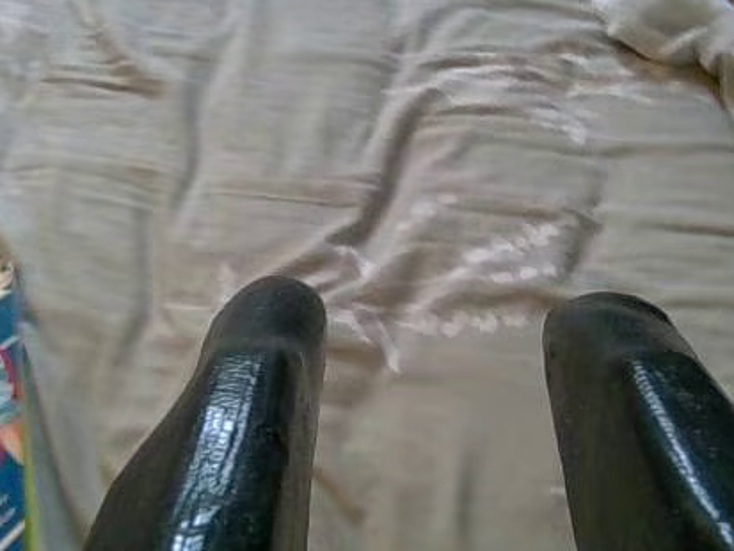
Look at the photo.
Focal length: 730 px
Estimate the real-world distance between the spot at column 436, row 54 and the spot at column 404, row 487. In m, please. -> ~0.35 m.
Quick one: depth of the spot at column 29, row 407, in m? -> ~0.38 m.
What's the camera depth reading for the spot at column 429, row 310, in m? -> ~0.42 m.
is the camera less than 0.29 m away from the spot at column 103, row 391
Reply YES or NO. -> NO.
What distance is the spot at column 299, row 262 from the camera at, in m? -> ~0.44 m.
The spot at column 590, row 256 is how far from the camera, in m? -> ~0.44 m.
